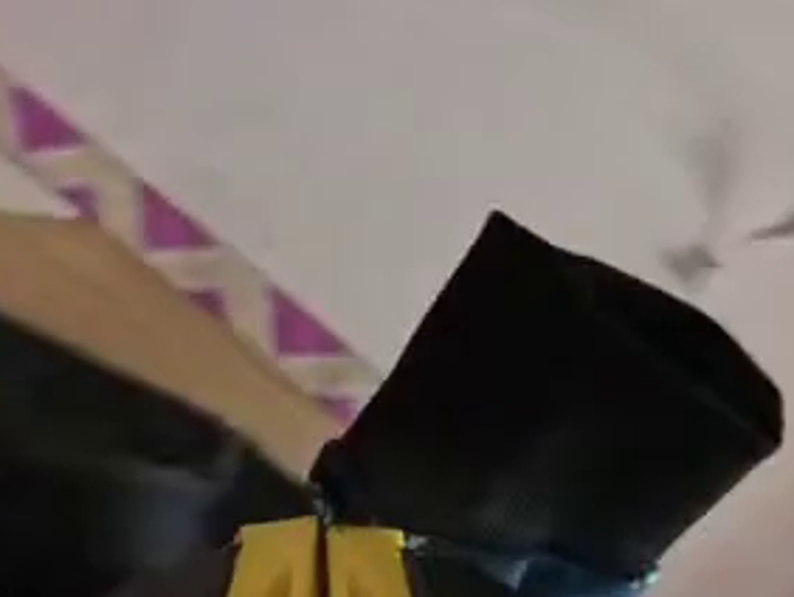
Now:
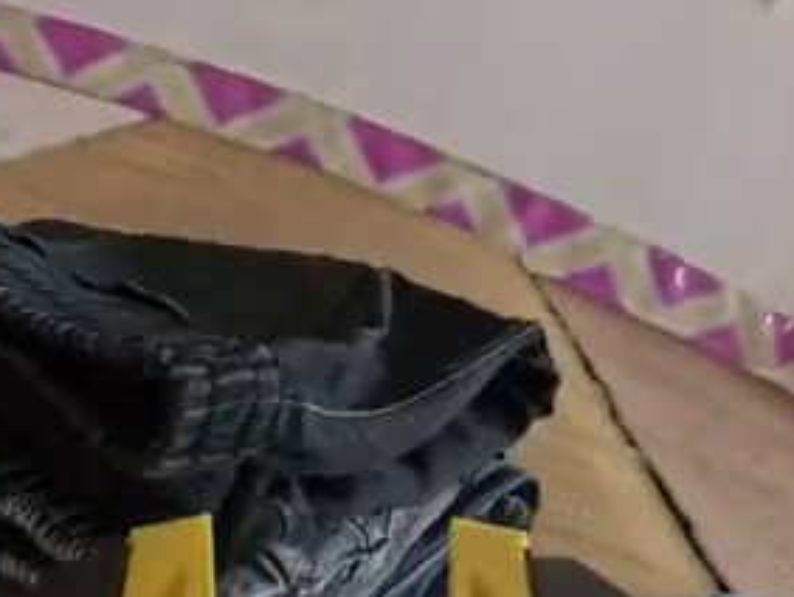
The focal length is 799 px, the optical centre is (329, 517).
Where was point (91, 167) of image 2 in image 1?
[0, 240]
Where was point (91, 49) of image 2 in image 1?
[53, 135]
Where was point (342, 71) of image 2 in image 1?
[276, 239]
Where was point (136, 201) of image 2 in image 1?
[33, 295]
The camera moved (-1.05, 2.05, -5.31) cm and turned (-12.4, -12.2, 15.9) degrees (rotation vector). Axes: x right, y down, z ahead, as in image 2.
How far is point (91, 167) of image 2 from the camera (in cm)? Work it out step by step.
Match in image 1: (0, 240)
Lens distortion: too large to triangulate
Depth by eye ≈ 115.4 cm
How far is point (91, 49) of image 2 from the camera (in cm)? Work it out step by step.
Match in image 1: (53, 135)
Lens distortion: too large to triangulate
Depth by eye ≈ 167.4 cm
